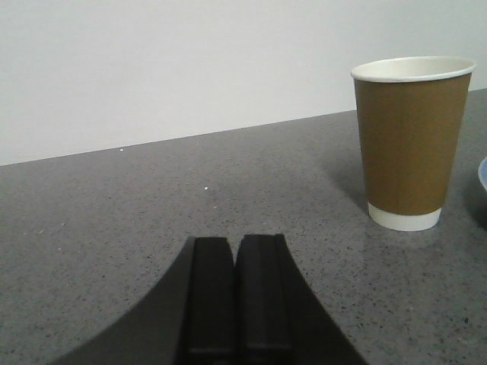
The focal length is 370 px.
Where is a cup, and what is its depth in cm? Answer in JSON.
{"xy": [409, 98], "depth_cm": 26.5}
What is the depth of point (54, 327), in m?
0.262
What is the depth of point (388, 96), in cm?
27.2
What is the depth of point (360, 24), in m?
0.622
